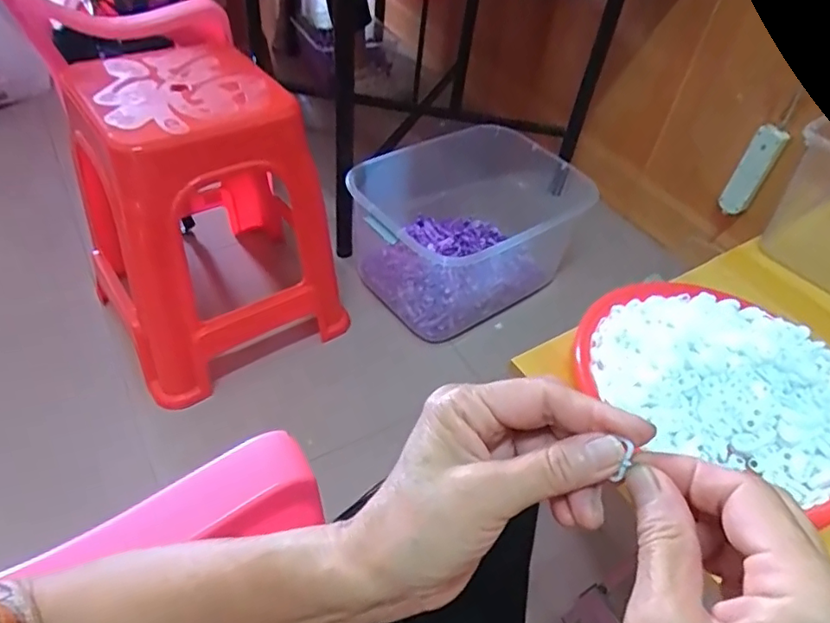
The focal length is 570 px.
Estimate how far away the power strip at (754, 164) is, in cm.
113.8
